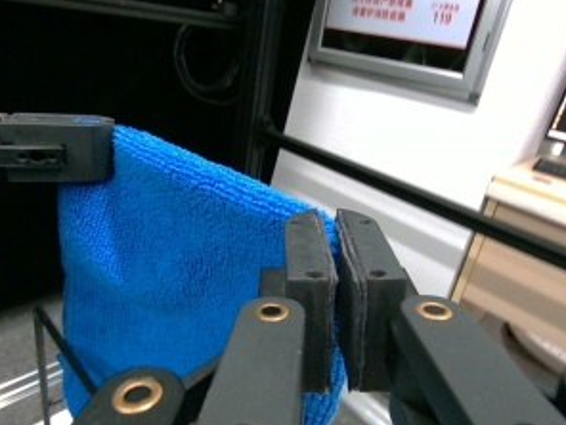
From where the picture was taken, pixel (394, 29) is about four feet away.
Depth comparison of pixel (561, 119) and pixel (117, 8): the farther is pixel (561, 119).
In camera coordinates, pixel (350, 16) has a depth of four feet.
The distance between the camera and pixel (184, 121) comes out to five feet.
